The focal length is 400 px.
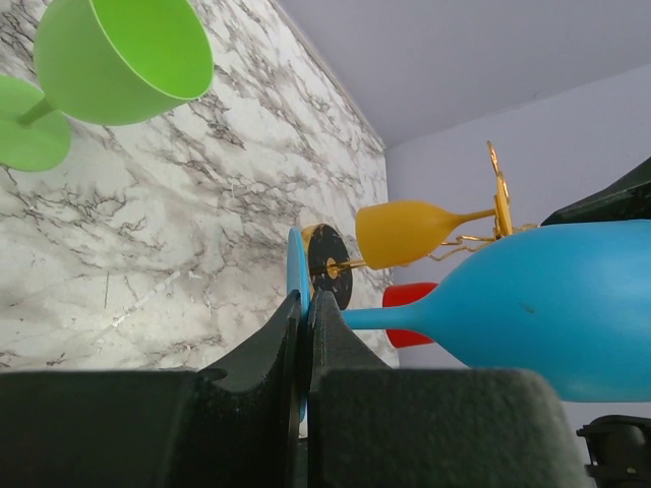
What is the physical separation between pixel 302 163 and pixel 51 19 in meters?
0.491

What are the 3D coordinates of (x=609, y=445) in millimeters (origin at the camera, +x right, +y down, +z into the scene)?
(322, 225, 452)

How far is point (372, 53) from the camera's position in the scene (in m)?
0.856

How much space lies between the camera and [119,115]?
241 millimetres

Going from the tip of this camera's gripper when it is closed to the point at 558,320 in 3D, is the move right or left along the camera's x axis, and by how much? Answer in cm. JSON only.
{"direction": "right", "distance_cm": 9.2}

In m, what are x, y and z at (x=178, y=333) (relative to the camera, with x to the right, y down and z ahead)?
(-0.152, 0.085, 0.400)

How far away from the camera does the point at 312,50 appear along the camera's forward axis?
0.822 metres

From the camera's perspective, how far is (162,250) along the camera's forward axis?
1.314 feet

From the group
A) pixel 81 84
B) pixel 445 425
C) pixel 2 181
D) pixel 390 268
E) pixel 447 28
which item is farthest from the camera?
pixel 390 268

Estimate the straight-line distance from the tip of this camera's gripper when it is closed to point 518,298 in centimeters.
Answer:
7.9

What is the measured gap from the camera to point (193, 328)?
0.418 metres

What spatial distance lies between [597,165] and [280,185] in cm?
72.0

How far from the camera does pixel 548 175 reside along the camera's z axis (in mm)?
916

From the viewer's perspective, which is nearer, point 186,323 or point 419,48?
point 186,323

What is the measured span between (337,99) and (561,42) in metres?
0.485

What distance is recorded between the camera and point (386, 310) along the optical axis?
167 millimetres

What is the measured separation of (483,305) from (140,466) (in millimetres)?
146

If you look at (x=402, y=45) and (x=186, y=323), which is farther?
(x=402, y=45)

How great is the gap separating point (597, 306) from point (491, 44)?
85.7 cm

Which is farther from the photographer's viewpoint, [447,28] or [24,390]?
[447,28]

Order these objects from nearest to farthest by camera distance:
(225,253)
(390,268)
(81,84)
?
(81,84) < (225,253) < (390,268)

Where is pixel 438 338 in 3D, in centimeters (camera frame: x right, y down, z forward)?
(4.5, 3.7, 16.4)

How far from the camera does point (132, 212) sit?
0.379 metres

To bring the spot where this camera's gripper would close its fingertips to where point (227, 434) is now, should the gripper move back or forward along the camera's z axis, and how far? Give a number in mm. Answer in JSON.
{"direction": "back", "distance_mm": 107}

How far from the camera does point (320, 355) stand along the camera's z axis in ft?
0.280

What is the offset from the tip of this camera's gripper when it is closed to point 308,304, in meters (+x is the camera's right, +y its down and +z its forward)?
(0.001, -0.001, -0.020)

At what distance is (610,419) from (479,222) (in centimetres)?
55.2
